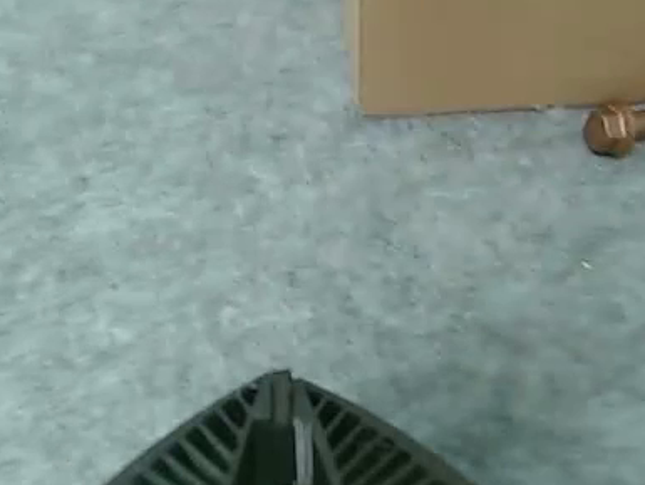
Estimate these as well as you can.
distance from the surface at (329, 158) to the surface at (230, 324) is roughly 8 centimetres
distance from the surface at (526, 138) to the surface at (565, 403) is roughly 10 centimetres
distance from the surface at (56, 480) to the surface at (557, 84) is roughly 21 centimetres
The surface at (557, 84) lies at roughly 28 centimetres from the camera.
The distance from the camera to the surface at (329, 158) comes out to 28 centimetres.
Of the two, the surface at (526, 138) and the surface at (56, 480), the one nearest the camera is the surface at (56, 480).
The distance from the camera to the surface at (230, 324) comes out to 24 centimetres.
